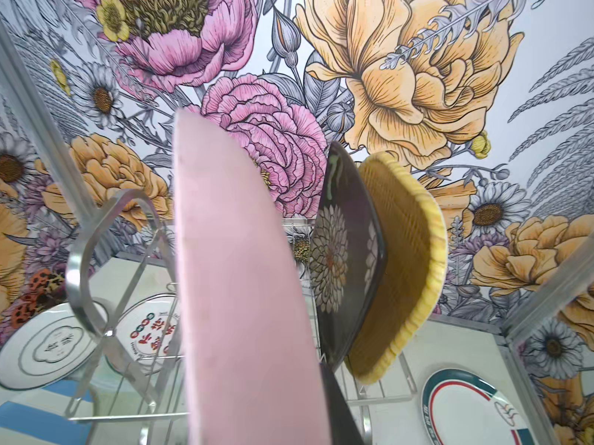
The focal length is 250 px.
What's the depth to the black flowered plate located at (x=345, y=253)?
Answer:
24.8 centimeters.
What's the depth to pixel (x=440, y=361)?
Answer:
57.6 centimeters.
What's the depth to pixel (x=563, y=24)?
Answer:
34.6 centimeters.
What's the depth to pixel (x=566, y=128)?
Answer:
40.5 centimeters.
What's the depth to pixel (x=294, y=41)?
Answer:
41.4 centimeters.
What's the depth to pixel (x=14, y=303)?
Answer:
56.1 centimeters.
